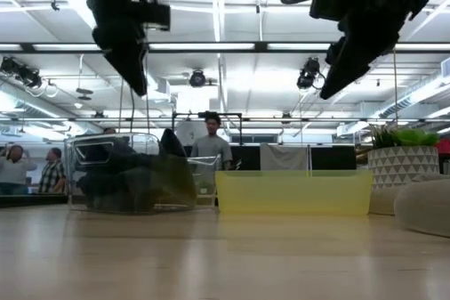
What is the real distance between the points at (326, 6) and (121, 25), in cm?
25.6
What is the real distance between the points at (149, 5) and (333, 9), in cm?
25.4
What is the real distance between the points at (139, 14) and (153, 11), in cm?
2.1
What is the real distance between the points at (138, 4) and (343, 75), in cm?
30.5
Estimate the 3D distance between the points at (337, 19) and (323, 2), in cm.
3.7
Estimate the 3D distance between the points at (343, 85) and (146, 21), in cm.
29.3
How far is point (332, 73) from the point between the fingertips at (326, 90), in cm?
2.7
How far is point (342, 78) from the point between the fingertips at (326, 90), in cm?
2.8
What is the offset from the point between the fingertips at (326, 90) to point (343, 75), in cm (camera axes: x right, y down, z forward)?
1.0, -1.0, -2.7
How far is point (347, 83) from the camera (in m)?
0.37
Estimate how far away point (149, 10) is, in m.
0.42
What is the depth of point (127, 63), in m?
0.42
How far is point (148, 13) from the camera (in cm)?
42.4
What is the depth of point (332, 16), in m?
0.38
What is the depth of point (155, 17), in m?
0.43
